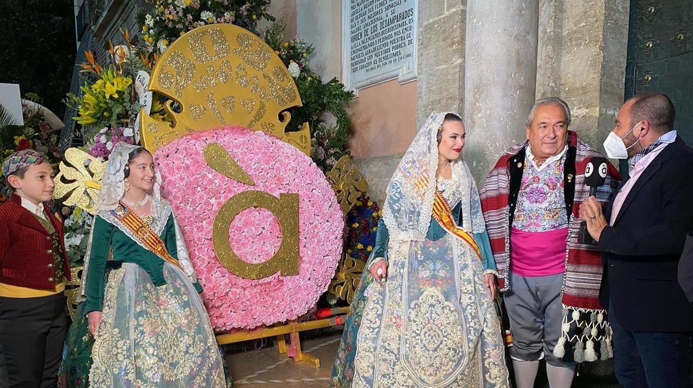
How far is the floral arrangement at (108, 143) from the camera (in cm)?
352.0
